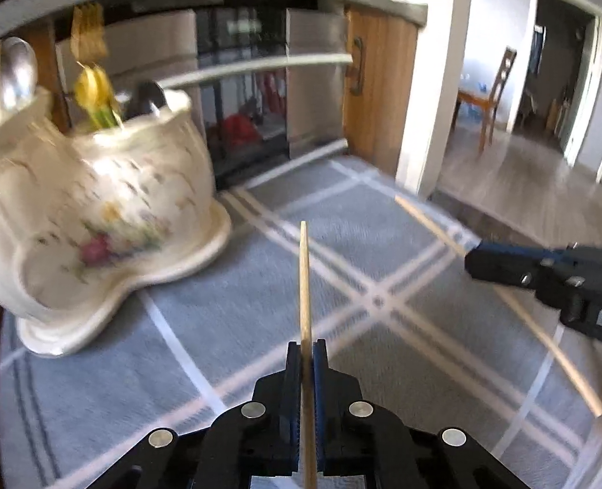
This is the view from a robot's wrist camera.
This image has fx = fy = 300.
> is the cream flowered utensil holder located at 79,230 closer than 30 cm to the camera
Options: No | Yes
Yes
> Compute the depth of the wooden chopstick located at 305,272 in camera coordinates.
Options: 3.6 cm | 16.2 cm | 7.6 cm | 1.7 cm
16.2 cm
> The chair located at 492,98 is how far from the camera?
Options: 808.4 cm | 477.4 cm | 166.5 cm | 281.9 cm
166.5 cm
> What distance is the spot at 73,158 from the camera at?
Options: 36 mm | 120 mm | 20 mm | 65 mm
120 mm
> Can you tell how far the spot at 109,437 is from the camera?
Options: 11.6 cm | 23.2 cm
11.6 cm
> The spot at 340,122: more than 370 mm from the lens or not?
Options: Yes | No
Yes
